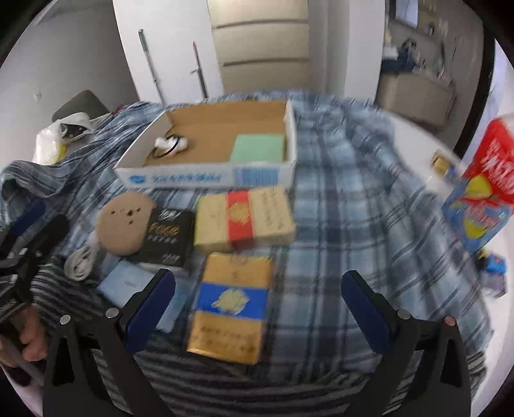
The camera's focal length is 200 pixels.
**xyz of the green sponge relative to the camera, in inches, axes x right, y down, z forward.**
[-0.3, -3.6, 10.3]

